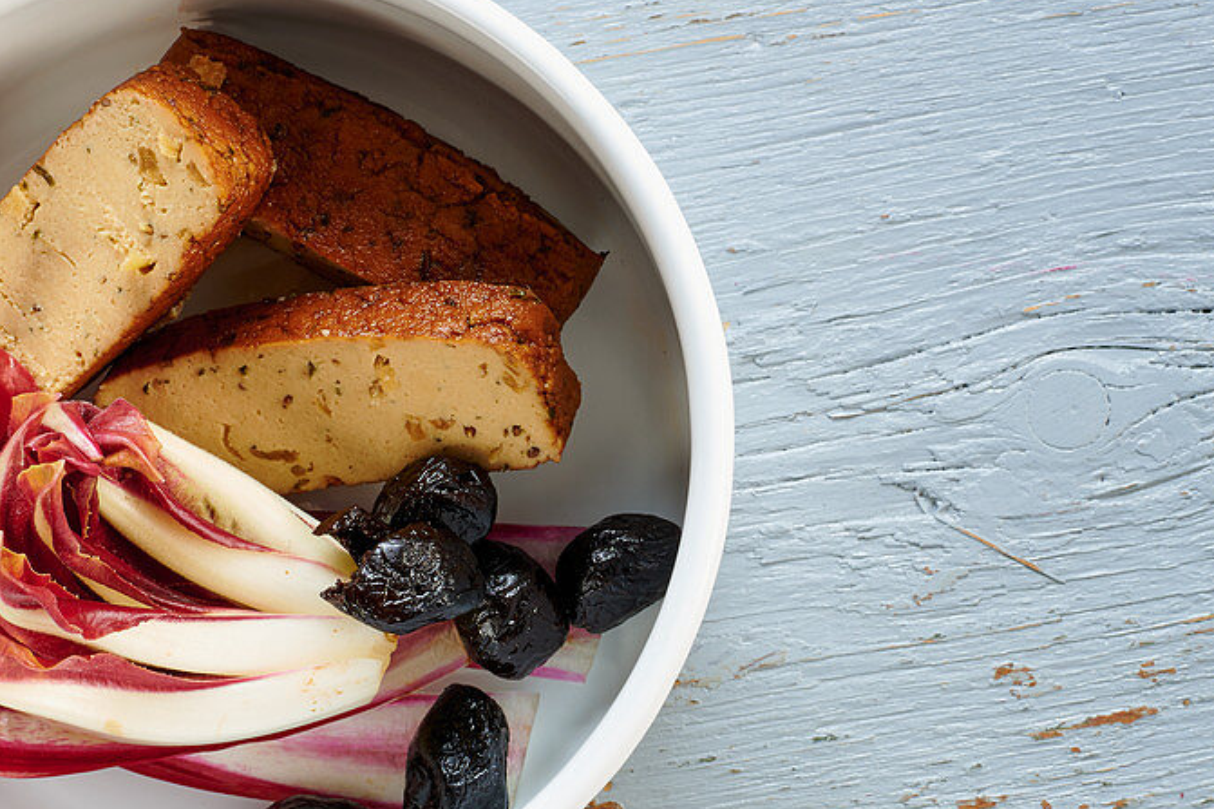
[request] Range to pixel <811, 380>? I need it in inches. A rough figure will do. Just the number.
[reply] 14
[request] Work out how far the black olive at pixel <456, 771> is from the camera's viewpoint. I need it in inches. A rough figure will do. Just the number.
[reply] 12
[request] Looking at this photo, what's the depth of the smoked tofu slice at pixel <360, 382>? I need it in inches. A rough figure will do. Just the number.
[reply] 12
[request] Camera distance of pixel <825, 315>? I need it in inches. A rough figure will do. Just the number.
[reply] 14
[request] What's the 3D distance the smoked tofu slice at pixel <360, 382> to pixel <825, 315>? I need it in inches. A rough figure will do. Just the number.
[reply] 4
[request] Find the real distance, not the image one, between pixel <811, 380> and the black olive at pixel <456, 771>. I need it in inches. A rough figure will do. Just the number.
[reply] 4
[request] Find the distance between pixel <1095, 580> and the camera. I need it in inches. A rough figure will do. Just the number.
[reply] 14
